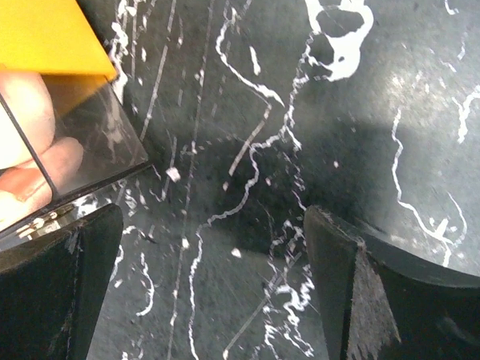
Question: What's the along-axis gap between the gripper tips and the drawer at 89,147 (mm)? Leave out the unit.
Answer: 14

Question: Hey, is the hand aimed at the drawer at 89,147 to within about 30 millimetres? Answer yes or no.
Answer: No.

